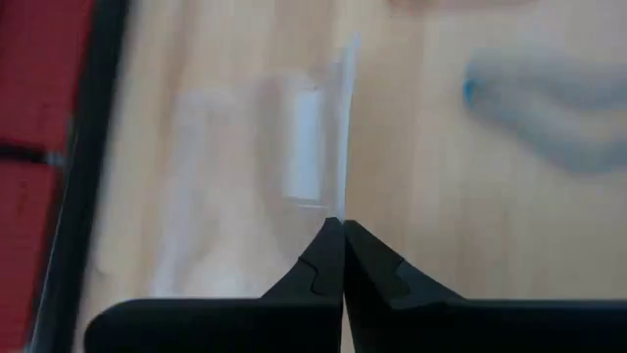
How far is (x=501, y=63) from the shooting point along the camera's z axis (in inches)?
4.89

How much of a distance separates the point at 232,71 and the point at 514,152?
0.518 ft

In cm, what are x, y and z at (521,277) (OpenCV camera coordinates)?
(7.3, 3.4, 11.1)

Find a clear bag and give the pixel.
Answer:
[313, 158]

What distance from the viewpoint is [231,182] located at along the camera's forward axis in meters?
0.18

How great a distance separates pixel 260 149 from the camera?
0.18 meters

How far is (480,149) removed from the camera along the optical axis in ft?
0.40

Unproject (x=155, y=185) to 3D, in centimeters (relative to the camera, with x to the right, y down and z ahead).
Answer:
(-10.9, 0.4, 21.4)

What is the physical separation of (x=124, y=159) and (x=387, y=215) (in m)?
0.20

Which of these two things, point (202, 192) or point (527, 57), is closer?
point (527, 57)

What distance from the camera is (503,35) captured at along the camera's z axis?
0.411 ft

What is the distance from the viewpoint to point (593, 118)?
10.8cm

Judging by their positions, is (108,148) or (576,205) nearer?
(576,205)

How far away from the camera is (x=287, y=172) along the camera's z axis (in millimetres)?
164

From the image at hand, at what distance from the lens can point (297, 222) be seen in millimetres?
158

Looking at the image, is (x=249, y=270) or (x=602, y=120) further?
(x=249, y=270)

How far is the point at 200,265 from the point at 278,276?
2.17 inches

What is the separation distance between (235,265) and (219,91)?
4.16 inches
